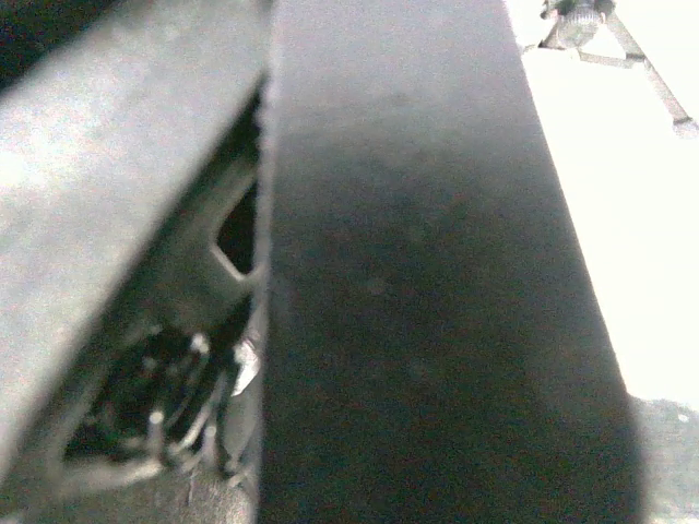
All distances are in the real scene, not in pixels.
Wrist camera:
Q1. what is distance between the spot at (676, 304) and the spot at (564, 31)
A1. 17.5 centimeters

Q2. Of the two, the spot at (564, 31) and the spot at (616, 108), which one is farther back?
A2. the spot at (616, 108)

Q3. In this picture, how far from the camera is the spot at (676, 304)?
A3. 25.3 centimeters

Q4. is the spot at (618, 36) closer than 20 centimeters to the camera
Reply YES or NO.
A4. NO

